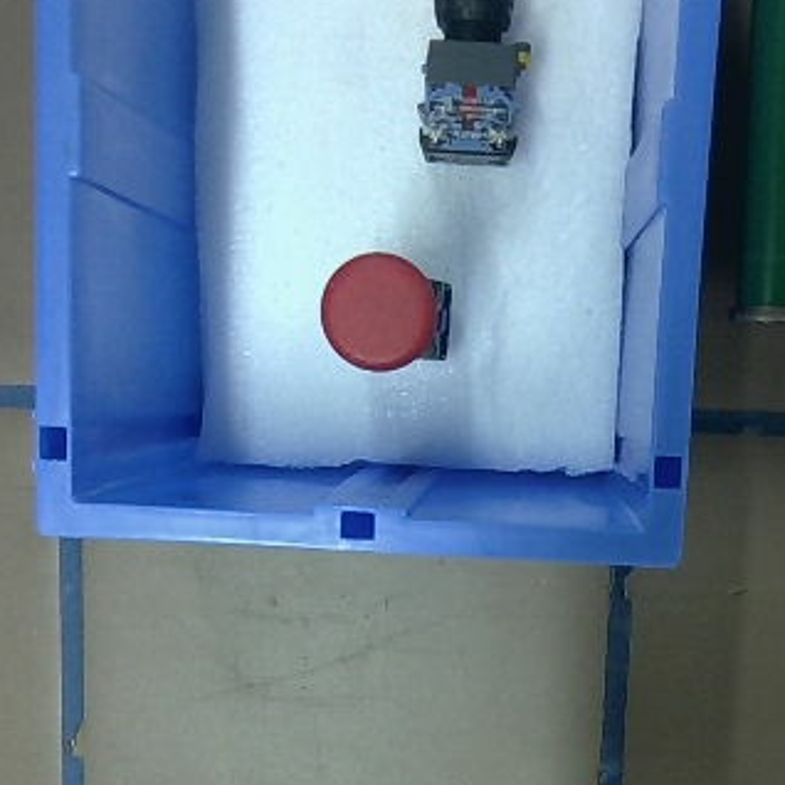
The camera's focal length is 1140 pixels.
Question: I'm curious how wide the red button is. In centimetres, please.
Answer: 4.0 centimeters

Question: Along the viewing direction, how far away is the blue bin, in centimetres?
Answer: 37.0 centimeters

